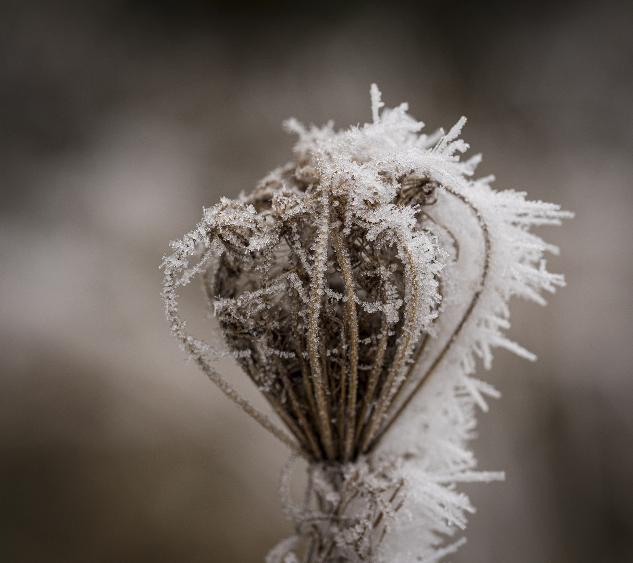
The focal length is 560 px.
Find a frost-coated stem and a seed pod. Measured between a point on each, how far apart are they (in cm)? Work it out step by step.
Frost-coated stem: at (315, 326), depth ≈ 6.9 cm
Seed pod: at (327, 303), depth ≈ 7.1 cm
Offset in the image plane ≈ 0.3 cm
Depth offset = 7.1 - 6.9 = 0.2 cm
Total distance = √(offset in the image plane² + depth offset²) = √(0.3² + 0.2²) = 0.4 cm
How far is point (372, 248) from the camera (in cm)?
7.2
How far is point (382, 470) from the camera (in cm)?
8.0
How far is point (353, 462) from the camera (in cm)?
8.3
